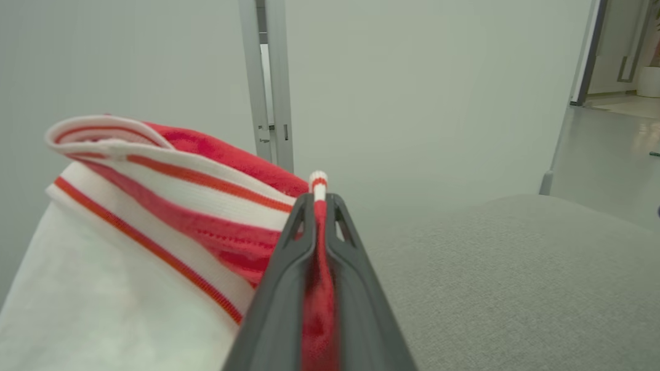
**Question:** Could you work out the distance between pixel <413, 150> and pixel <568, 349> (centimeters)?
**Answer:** 56.9 cm

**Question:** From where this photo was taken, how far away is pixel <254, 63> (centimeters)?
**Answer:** 58.3 cm

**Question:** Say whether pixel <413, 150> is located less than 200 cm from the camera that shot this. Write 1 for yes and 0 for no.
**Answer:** 1

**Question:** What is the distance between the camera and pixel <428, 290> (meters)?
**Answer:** 0.356 m

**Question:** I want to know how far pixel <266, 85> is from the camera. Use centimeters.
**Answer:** 61.0 cm

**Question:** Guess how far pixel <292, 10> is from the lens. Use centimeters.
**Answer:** 57.2 cm

